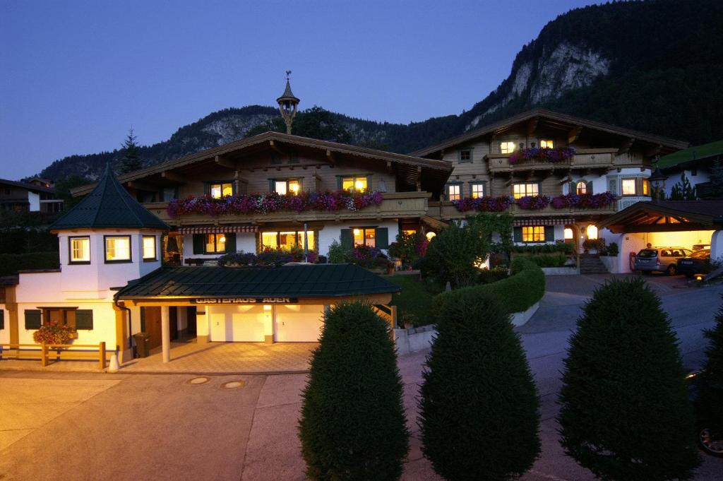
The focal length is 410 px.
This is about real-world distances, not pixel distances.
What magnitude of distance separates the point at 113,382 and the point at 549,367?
1354 cm

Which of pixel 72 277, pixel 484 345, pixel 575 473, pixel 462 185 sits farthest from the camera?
pixel 462 185

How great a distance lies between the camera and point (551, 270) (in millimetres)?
28250

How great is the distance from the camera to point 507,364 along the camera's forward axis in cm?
565

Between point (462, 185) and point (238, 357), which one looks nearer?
point (238, 357)

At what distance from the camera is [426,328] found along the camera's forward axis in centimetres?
1509

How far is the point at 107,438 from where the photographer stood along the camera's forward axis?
9.11m

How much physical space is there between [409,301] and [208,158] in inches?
622

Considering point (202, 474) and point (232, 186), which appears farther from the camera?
point (232, 186)

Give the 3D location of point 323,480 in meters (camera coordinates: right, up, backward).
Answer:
(-0.54, -3.40, -5.75)

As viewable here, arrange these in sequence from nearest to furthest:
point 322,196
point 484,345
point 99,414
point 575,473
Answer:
point 484,345, point 575,473, point 99,414, point 322,196

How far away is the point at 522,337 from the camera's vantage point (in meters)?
14.5

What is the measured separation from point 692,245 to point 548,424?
2827 centimetres

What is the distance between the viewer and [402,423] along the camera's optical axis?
237 inches

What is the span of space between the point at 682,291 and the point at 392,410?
64.3 feet

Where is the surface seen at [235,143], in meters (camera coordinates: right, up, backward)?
(-7.57, 5.85, -24.38)

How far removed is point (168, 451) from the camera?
8.45 m

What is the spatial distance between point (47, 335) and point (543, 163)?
3182 cm

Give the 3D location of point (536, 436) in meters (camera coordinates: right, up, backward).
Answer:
(2.56, -2.87, -5.96)

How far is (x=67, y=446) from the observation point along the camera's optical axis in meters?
8.87

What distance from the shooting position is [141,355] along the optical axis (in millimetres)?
15703

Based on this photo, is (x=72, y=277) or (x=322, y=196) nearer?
(x=72, y=277)

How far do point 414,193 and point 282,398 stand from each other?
14.6 meters
